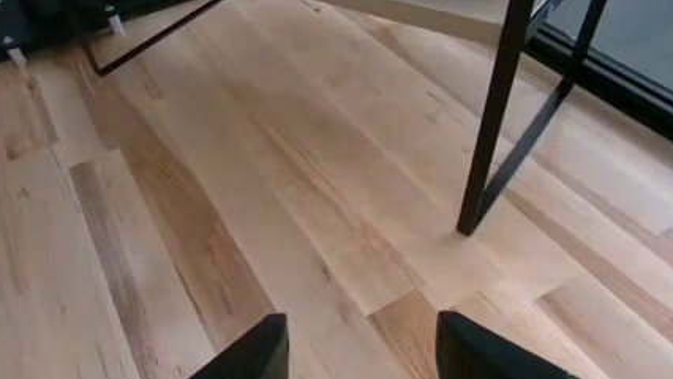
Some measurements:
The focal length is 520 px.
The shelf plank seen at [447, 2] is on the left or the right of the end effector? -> I'm going with right.
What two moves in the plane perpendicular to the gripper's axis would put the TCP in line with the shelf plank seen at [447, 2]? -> It's 5.1 cm right and 8.0 cm up.
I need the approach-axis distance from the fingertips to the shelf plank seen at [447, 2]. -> Approximately 17.7 cm.
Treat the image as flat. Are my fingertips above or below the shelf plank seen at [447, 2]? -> The fingertips appear below the shelf plank seen at [447, 2] in the image.
